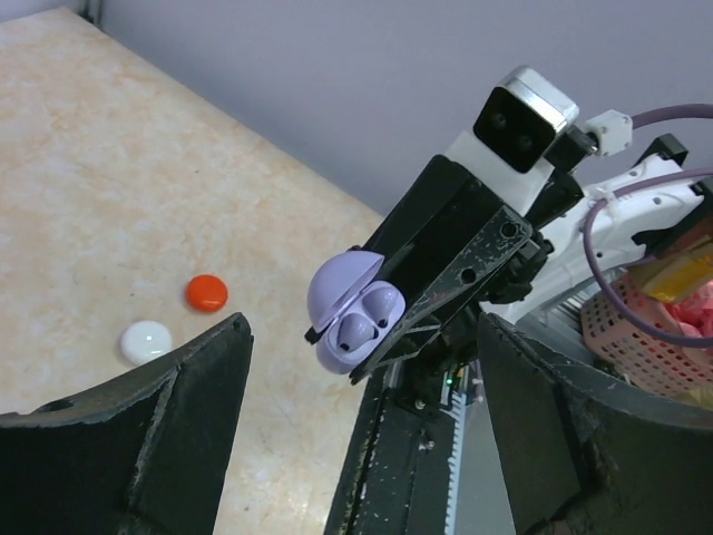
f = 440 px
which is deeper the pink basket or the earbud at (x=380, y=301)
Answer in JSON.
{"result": "pink basket"}
